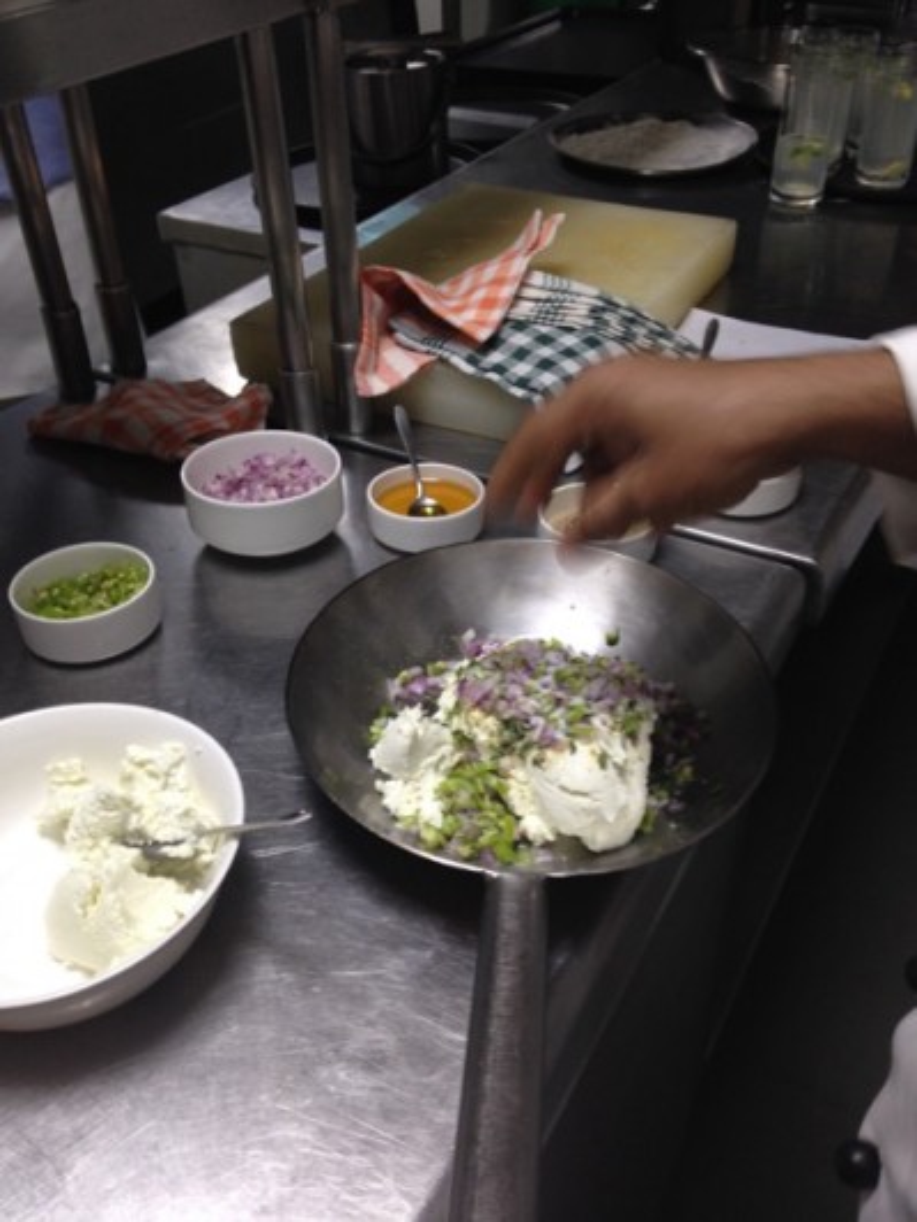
Q1. Tell me: the spot at <915, 906> or the green checkered towel seen at <545, 336>, which is nearer the camera?
A1. The green checkered towel seen at <545, 336>.

Q2. Tell me: the orange checkered towel seen at <155, 416> or the spot at <589, 683>, which is nearer the camera?
A2. The spot at <589, 683>.

Q3. Tell me: the spot at <679, 704> or the spot at <449, 435>, which is nearer the camera?
A3. The spot at <679, 704>.

Q4. Between the orange checkered towel seen at <155, 416> and the green checkered towel seen at <545, 336>, how far is it?
A4. ~0.34 m.

Q5. Give me the direct distance from the spot at <589, 683> to the spot at <449, 435>.
A5. ~0.41 m.

